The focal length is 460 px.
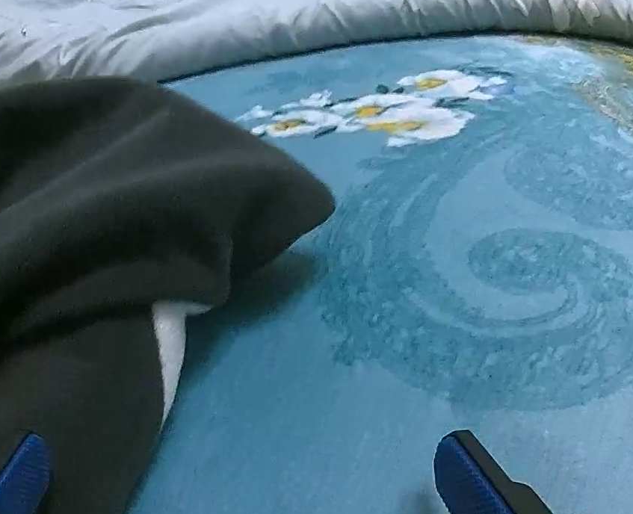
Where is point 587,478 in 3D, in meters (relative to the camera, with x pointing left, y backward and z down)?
(-0.085, -0.109, 0.062)

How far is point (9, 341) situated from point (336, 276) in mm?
135

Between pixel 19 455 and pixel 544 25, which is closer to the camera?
pixel 19 455

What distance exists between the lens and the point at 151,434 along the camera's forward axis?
0.13 meters

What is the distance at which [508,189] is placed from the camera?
23.5cm

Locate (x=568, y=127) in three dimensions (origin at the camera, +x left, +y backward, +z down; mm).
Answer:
(-184, -286, -95)

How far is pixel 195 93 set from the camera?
46.2cm

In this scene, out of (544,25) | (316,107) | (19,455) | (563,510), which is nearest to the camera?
(19,455)

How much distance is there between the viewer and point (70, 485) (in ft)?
0.33

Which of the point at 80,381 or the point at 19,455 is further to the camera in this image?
the point at 80,381

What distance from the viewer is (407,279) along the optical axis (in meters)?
0.19

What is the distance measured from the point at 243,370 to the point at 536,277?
0.418ft

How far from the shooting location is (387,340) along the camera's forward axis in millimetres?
168

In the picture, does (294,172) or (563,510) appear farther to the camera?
(294,172)

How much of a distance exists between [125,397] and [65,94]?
0.13 metres

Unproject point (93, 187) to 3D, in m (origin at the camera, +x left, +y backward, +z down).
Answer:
(0.071, -0.134, -0.024)

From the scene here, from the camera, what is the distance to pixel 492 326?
0.16m

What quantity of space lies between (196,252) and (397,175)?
14.8 centimetres

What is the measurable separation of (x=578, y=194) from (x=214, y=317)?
20.2cm

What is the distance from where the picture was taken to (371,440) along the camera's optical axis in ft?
0.45

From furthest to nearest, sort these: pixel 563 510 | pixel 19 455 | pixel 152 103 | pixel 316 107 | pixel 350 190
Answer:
pixel 316 107 > pixel 350 190 > pixel 152 103 > pixel 563 510 > pixel 19 455

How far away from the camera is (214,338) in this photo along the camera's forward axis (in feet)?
0.60

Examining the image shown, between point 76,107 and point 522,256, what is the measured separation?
0.20 m
